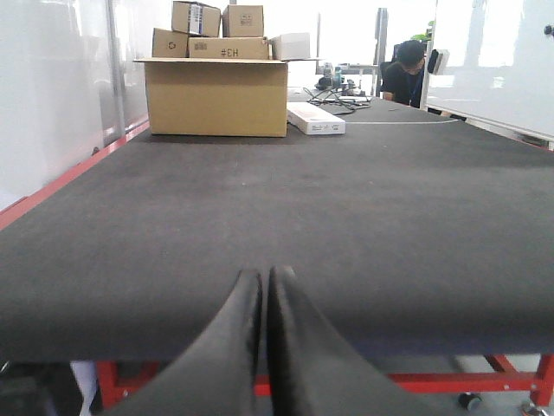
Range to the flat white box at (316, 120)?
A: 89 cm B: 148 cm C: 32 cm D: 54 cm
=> B: 148 cm
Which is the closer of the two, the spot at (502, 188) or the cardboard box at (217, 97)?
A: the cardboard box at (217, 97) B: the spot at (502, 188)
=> B: the spot at (502, 188)
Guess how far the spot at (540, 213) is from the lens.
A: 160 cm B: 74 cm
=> B: 74 cm
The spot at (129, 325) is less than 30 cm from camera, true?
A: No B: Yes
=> A: No
